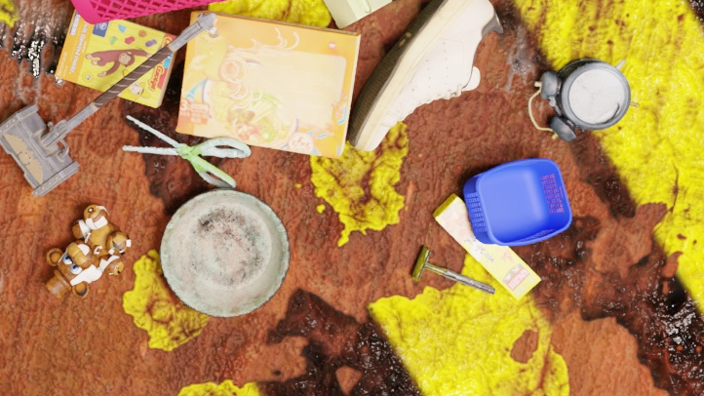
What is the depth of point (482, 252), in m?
1.091
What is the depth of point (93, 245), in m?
1.050
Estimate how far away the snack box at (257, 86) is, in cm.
105.4
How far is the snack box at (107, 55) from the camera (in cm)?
108.2
